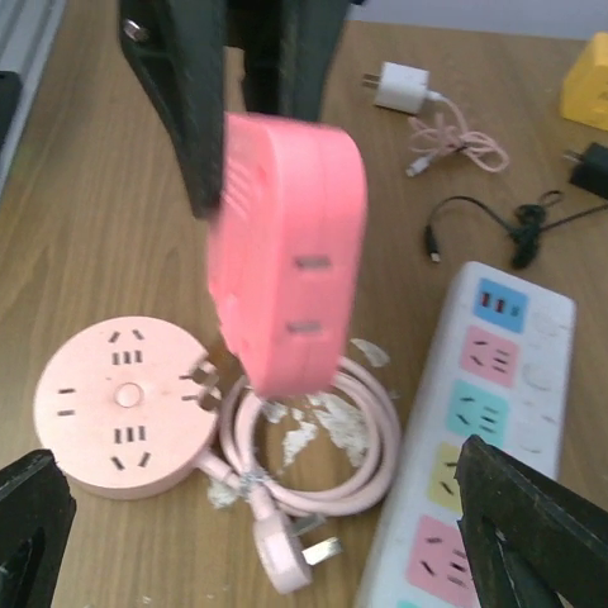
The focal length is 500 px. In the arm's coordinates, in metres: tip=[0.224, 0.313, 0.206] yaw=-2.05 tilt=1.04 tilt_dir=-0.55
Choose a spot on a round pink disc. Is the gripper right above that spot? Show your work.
Round pink disc: at (120, 418)
Where the gripper would land: (222, 569)
Error right in the picture ~ -0.058 m
Error up in the picture ~ 0.070 m
Picture right, in the arm's axes = (cos(yaw), sin(yaw)) = (cos(-2.05), sin(-2.05)) = (-0.461, -0.887)
Picture up, in the arm's axes = (-sin(yaw), cos(yaw)) = (0.887, -0.461)
Move = error right * picture right + error up * picture up = -0.058 * (-0.461, -0.887) + 0.070 * (0.887, -0.461) = (0.089, 0.019) m
Goal = tip + move = (0.224, 0.313) + (0.089, 0.019) = (0.313, 0.332) m
Length of the move = sqrt(0.089**2 + 0.019**2) = 0.091 m
Lined up (within 0.02 m)? 0.091 >= 0.02, so no
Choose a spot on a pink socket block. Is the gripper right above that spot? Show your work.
Pink socket block: at (286, 233)
Where the gripper would land: (222, 569)
Error right in the picture ~ 0.001 m
Error up in the picture ~ 0.033 m
Picture right, in the arm's axes = (cos(yaw), sin(yaw)) = (cos(-2.05), sin(-2.05)) = (-0.461, -0.887)
Picture up, in the arm's axes = (-sin(yaw), cos(yaw)) = (0.887, -0.461)
Move = error right * picture right + error up * picture up = 0.001 * (-0.461, -0.887) + 0.033 * (0.887, -0.461) = (0.029, -0.016) m
Goal = tip + move = (0.224, 0.313) + (0.029, -0.016) = (0.253, 0.297) m
Length of the move = sqrt(0.029**2 + (-0.016)**2) = 0.033 m
Lined up (within 0.02 m)? 0.033 >= 0.02, so no
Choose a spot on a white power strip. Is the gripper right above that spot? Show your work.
White power strip: at (497, 367)
Where the gripper would land: (222, 569)
Error right in the picture ~ 0.163 m
Error up in the picture ~ 0.107 m
Picture right, in the arm's axes = (cos(yaw), sin(yaw)) = (cos(-2.05), sin(-2.05)) = (-0.461, -0.887)
Picture up, in the arm's axes = (-sin(yaw), cos(yaw)) = (0.887, -0.461)
Move = error right * picture right + error up * picture up = 0.163 * (-0.461, -0.887) + 0.107 * (0.887, -0.461) = (0.020, -0.194) m
Goal = tip + move = (0.224, 0.313) + (0.020, -0.194) = (0.244, 0.119) m
Length of the move = sqrt(0.020**2 + (-0.194)**2) = 0.195 m
Lined up (within 0.02 m)? 0.195 >= 0.02, so no
